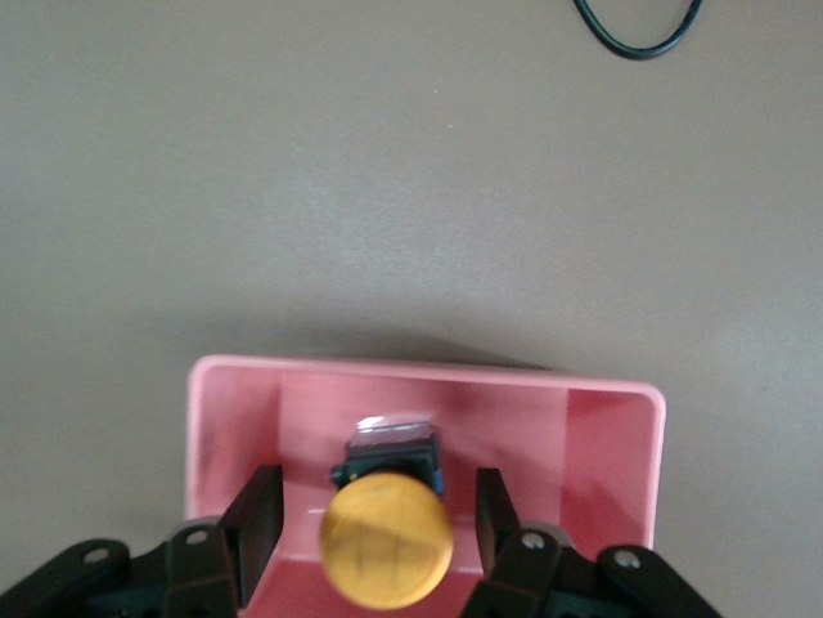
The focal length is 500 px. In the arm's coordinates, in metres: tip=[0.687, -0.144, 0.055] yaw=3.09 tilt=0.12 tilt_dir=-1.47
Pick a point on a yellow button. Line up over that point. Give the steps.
Yellow button: at (387, 537)
Spot straight below the gripper: (382, 492)
Gap right in the image: about 0.003 m
Gap up in the image: about -0.004 m
Image right, in the arm's axes = (cos(yaw), sin(yaw)) = (cos(3.09), sin(3.09)) = (-0.999, 0.052)
Image up, in the arm's axes = (-sin(yaw), cos(yaw)) = (-0.052, -0.999)
Move = gap right * image right + gap up * image up = 0.003 * (-0.999, 0.052) + (-0.004) * (-0.052, -0.999) = (-0.003, 0.004) m
Goal = tip + move = (0.687, -0.144) + (-0.003, 0.004) = (0.684, -0.140) m
Length of the move = sqrt((-0.003)^2 + 0.004^2) = 0.005 m
Lined up before the move (within 0.02 m)? 0.005 < 0.02, so yes
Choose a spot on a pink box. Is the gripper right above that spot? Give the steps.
Pink box: at (575, 443)
Spot straight below the gripper: (382, 492)
Gap right in the image: about 0.078 m
Gap up in the image: about 0.003 m
Image right, in the arm's axes = (cos(yaw), sin(yaw)) = (cos(3.09), sin(3.09)) = (-0.999, 0.052)
Image up, in the arm's axes = (-sin(yaw), cos(yaw)) = (-0.052, -0.999)
Move = gap right * image right + gap up * image up = 0.078 * (-0.999, 0.052) + 0.003 * (-0.052, -0.999) = (-0.078, 0.001) m
Goal = tip + move = (0.687, -0.144) + (-0.078, 0.001) = (0.609, -0.143) m
Length of the move = sqrt((-0.078)^2 + 0.001^2) = 0.078 m
Lined up (within 0.02 m)? 0.078 >= 0.02, so no
